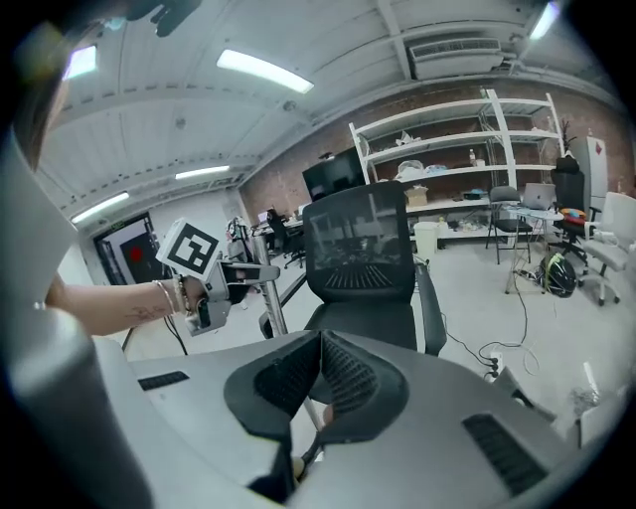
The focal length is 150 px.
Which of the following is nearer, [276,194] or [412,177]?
[412,177]

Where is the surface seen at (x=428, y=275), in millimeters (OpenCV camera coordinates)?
(366, 60, 450)

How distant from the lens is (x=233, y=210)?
513.7 cm

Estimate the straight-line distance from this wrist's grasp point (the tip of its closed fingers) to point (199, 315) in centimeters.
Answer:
20.2

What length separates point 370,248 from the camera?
0.630 m

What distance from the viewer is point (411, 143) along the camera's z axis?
5.224 feet

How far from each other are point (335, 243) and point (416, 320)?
0.971 meters

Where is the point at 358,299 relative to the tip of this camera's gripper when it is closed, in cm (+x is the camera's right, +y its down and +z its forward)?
(19.1, 15.4, 62.1)

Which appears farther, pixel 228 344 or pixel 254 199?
pixel 254 199

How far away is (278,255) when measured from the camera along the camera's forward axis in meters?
4.176

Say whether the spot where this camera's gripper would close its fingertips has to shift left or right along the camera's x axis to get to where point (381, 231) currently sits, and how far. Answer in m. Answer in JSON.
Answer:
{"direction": "right", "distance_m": 0.254}

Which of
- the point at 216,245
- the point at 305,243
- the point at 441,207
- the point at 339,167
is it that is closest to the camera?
the point at 216,245

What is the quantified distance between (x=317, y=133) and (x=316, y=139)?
0.454 ft

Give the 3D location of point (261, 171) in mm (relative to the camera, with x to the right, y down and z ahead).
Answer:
(-1874, -2738, 4184)

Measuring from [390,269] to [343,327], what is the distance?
31.9 cm

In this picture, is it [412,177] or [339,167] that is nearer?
[412,177]

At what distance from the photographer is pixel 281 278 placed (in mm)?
2683

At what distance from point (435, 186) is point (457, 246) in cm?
108.7

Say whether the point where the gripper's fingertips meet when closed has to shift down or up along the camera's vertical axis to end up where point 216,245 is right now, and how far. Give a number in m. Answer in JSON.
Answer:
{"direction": "up", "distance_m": 0.071}

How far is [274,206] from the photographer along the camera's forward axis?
4420mm

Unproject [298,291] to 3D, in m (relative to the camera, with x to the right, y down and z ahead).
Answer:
(-0.330, 0.484, 2.139)

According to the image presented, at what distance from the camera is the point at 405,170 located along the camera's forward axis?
1870 mm

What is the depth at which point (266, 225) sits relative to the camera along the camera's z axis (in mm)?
4387

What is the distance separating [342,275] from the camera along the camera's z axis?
70.7cm

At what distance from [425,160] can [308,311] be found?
3022mm

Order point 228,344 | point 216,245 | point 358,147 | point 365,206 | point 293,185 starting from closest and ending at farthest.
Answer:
point 216,245
point 365,206
point 228,344
point 358,147
point 293,185

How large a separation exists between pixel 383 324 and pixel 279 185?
4.401 metres
